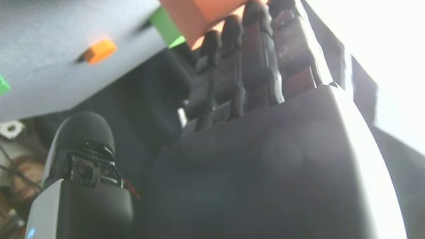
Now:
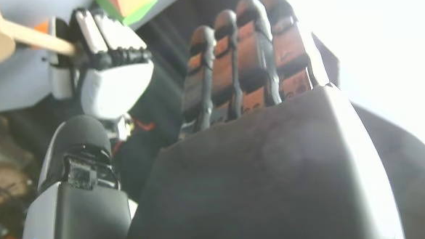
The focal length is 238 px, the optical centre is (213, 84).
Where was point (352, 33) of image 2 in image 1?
[398, 66]
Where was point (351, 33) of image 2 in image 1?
[397, 66]
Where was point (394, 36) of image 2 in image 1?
out of view
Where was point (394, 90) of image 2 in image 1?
out of view
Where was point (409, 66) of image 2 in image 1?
out of view
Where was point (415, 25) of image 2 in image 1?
out of view
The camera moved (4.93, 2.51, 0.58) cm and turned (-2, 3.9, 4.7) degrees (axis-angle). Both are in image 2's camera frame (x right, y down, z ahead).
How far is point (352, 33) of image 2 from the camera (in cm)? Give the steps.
In image 1: (398, 66)
Lens distortion: small
With the camera's turn undone = (398, 66) rotated by (2, -3.9, -4.7) degrees = (372, 45)
Shift in x = 372 - 352 = 20 px
Pixels from centre = 372 - 213 = 159 px
Depth = (focal length * move right - pixels from centre * move ahead) / shift = (238 * 4.93 - 159 * 0.58) / 20 = (1173.34 - 92.22) / 20 = 1081.12 / 20 = 54.1 cm
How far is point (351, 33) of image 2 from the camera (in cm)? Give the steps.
In image 1: (397, 66)
Lens distortion: small
With the camera's turn undone = (397, 66) rotated by (2, -3.9, -4.7) degrees = (371, 45)
Shift in x = 371 - 351 = 20 px
Pixels from centre = 371 - 213 = 158 px
Depth = (focal length * move right - pixels from centre * move ahead) / shift = (238 * 4.93 - 158 * 0.58) / 20 = (1173.34 - 91.64) / 20 = 1081.7 / 20 = 54.1 cm
